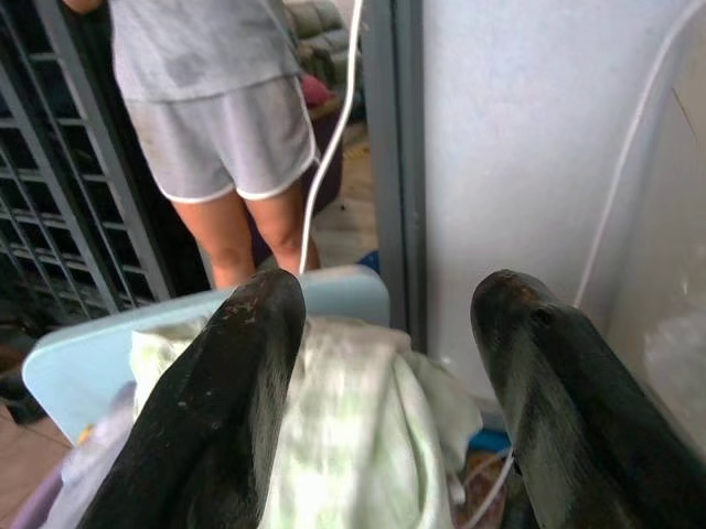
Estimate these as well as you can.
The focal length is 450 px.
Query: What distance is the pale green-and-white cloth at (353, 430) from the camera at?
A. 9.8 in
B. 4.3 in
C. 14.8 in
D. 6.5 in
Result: A.
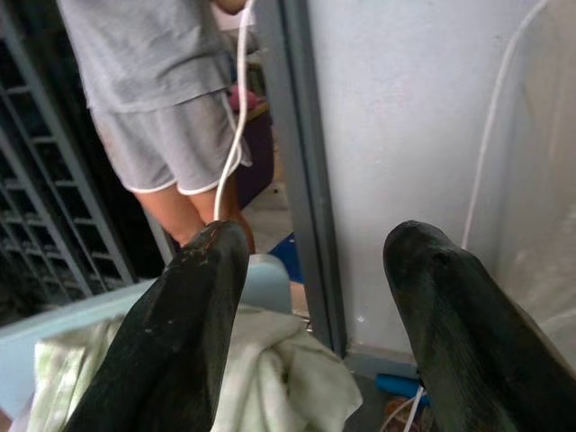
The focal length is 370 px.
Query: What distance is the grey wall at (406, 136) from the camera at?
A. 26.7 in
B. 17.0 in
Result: A.
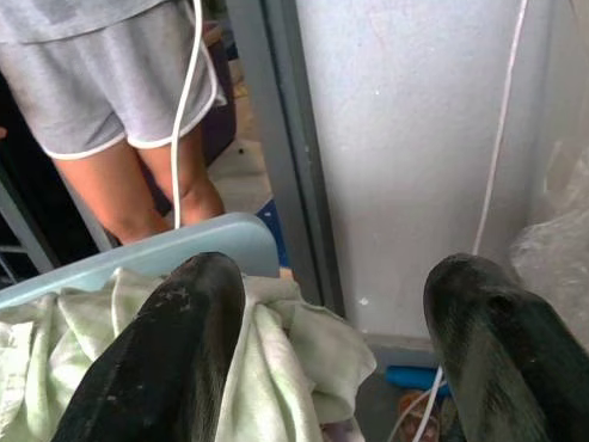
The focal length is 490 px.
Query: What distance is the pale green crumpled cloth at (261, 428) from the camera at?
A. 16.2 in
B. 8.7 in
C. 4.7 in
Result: B.
